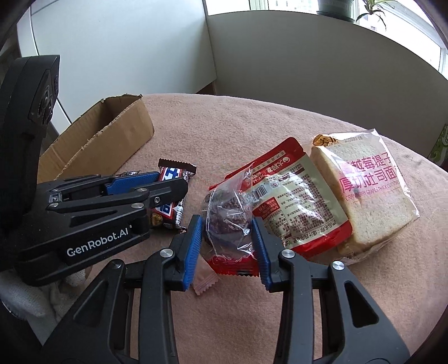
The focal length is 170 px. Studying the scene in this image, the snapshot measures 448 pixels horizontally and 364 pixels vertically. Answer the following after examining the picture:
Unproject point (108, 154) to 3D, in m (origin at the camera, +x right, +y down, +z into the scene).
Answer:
(-0.144, -0.028, 0.177)

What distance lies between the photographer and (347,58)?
0.38 meters

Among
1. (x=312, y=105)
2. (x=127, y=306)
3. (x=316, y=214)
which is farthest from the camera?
(x=312, y=105)

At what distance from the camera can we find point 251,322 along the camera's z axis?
0.285 ft

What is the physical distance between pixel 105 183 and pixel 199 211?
0.09 m

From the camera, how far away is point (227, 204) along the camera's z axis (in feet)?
0.38

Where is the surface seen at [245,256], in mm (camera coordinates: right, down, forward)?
(12, 49, 98)

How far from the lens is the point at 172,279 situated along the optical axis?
0.06 metres

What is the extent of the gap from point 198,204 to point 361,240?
13.9cm

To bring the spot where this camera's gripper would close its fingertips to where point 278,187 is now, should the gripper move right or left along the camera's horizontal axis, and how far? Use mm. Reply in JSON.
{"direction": "right", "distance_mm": 42}

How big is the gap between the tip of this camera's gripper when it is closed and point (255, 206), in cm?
2.7

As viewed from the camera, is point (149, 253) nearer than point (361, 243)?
No

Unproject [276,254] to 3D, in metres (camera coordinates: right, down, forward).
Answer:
(0.025, 0.038, 0.076)

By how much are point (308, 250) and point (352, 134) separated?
0.386 feet

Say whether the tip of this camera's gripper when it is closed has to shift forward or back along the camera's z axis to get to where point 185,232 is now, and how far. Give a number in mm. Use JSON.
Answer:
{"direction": "back", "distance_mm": 33}

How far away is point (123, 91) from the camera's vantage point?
363 mm

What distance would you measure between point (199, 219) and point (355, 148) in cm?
14.8

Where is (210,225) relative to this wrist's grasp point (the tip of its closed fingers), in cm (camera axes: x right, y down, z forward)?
(-1.1, -0.4, -1.7)

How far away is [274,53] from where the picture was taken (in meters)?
0.51

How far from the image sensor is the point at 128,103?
22.6 centimetres

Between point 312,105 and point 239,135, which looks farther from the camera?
point 312,105

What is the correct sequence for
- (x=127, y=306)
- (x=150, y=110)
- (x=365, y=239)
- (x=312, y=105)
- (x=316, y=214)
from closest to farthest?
(x=127, y=306)
(x=365, y=239)
(x=316, y=214)
(x=150, y=110)
(x=312, y=105)

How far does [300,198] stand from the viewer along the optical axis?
0.12 metres

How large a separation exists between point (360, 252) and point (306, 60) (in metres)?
0.64

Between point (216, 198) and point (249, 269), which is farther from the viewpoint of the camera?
point (216, 198)

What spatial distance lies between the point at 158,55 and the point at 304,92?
0.54 meters

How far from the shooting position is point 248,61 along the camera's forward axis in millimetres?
580
